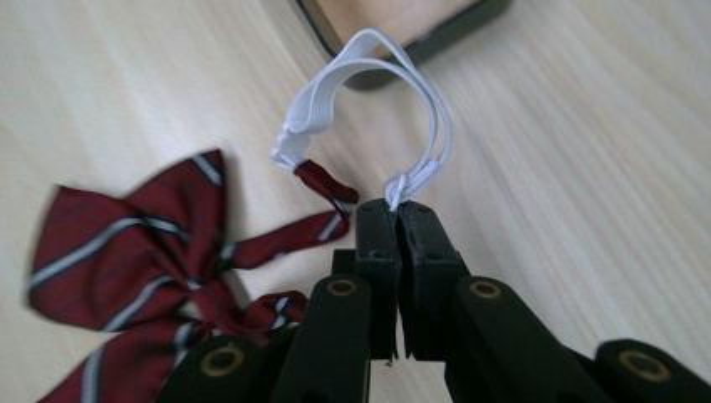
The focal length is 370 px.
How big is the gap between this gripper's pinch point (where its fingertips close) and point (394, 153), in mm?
67

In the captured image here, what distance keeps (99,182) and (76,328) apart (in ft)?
0.23

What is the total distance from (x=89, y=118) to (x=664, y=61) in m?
0.28

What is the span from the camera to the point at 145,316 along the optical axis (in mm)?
163

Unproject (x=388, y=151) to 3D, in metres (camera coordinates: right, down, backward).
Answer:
(0.016, -0.023, -0.172)

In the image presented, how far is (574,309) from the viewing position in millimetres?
163

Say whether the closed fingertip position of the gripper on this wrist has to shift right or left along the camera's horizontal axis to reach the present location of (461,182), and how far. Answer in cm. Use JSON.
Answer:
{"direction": "right", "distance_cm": 4.1}

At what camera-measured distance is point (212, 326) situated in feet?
0.54

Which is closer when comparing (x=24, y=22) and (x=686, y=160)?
(x=686, y=160)

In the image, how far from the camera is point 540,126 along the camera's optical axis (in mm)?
168

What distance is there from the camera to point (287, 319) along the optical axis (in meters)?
0.16

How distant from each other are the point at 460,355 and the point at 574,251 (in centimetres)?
12.5

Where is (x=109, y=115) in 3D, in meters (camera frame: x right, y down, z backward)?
(-0.122, -0.043, -0.180)

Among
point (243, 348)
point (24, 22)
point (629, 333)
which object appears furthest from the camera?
point (24, 22)

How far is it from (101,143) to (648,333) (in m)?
0.27

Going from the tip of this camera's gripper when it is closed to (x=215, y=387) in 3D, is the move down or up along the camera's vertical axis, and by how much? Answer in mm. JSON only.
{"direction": "down", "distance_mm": 18}

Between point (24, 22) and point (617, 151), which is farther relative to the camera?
point (24, 22)

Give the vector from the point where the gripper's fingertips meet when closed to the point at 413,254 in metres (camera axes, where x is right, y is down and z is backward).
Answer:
(0.004, 0.005, 0.033)

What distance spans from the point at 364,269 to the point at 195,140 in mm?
136

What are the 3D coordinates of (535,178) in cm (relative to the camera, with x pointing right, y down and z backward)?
(8.3, -1.0, -16.7)

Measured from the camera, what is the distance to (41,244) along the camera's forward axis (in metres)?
0.17

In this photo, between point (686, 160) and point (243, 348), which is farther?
point (686, 160)

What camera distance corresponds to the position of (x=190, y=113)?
17.8 centimetres

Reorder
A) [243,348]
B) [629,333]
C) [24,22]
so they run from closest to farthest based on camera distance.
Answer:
[243,348] → [629,333] → [24,22]

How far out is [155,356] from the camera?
16.3 centimetres

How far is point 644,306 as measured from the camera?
0.16 meters
